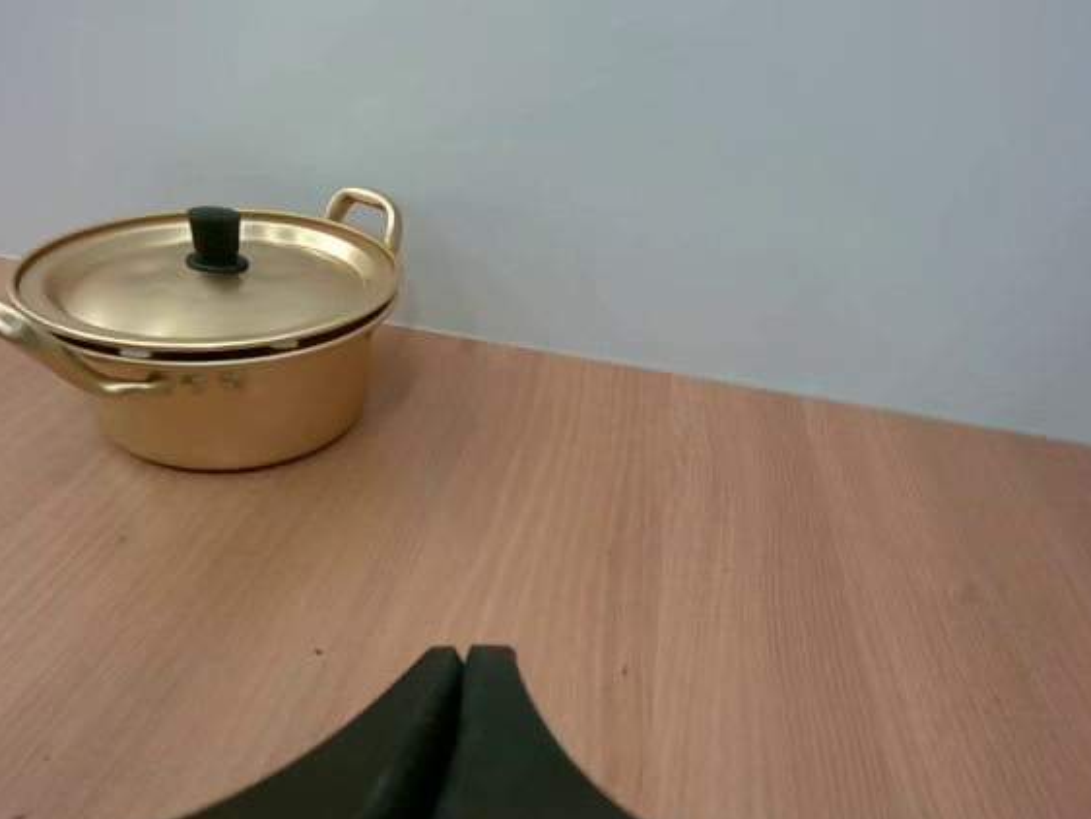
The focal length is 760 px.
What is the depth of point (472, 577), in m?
0.31
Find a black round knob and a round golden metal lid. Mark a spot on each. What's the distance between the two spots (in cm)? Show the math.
Black round knob: at (214, 224), depth ≈ 33.7 cm
Round golden metal lid: at (115, 282), depth ≈ 33.2 cm
Offset in the image plane ≈ 5.0 cm
Depth offset = 33.7 − 33.2 = 0.5 cm
Total distance = √(offset in the image plane² + depth offset²) = √(5.0² + 0.5²) = 5.0 cm
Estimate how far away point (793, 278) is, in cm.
44.3
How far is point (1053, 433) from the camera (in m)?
0.47
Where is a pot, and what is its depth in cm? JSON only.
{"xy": [214, 328], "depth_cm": 30.6}
